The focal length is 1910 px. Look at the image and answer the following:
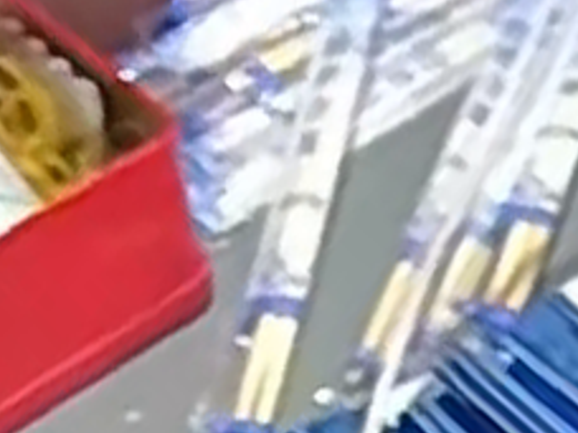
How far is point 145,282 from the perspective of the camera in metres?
0.518

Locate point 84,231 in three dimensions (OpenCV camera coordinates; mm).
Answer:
(-53, 4, 499)

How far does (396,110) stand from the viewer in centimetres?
59.1

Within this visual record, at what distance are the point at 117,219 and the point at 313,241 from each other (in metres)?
0.067

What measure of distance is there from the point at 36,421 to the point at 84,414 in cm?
1.3

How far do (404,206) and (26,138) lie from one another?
111 millimetres

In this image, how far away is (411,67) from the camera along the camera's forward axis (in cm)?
60.4

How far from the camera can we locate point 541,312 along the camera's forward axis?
516 millimetres

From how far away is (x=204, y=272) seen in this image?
1.759ft

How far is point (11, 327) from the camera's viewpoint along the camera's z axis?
49.8 cm

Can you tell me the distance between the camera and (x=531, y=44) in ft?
1.974

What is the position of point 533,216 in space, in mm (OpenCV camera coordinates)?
(70, 0, 543)

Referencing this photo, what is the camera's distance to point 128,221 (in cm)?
50.6

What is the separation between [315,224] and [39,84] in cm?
8.9

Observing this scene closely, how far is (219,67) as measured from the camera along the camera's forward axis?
1.949 feet

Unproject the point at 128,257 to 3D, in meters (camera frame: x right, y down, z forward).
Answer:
(-0.043, 0.011, 0.511)

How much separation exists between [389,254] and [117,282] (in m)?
0.083
